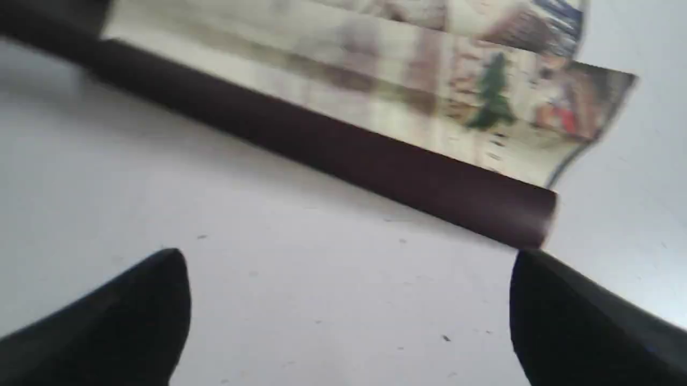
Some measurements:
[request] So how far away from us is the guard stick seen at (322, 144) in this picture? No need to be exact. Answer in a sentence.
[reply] The guard stick seen at (322, 144) lies at roughly 18 cm from the camera.
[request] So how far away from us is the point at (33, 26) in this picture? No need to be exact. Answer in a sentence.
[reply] The point at (33, 26) lies at roughly 14 cm from the camera.
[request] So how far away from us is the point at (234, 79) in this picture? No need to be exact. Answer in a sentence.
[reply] The point at (234, 79) lies at roughly 17 cm from the camera.
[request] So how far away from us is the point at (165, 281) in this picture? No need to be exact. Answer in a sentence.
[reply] The point at (165, 281) lies at roughly 10 cm from the camera.
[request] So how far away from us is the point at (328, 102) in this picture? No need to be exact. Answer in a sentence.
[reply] The point at (328, 102) lies at roughly 18 cm from the camera.
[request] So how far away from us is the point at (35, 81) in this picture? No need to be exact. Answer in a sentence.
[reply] The point at (35, 81) lies at roughly 15 cm from the camera.
